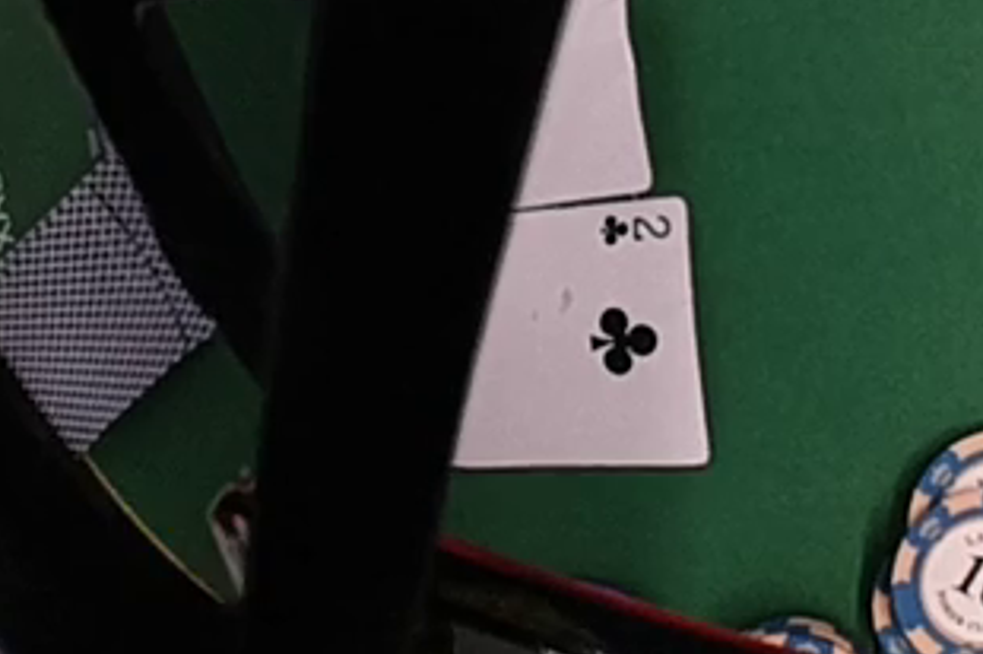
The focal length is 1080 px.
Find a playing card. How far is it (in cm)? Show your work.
Pixel: (591, 357)
Endpoints: (579, 209), (583, 466)
Size in pixels = √((583 − 579)² + (466 − 209)²) = 257 px
Physical size ≈ 6.0 cm
Depth = focal length × physical size / size in pixels = 1080 × 6.0 / 257 = 25.2 cm
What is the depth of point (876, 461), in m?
0.228
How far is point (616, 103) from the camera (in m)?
0.242
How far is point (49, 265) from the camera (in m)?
0.294
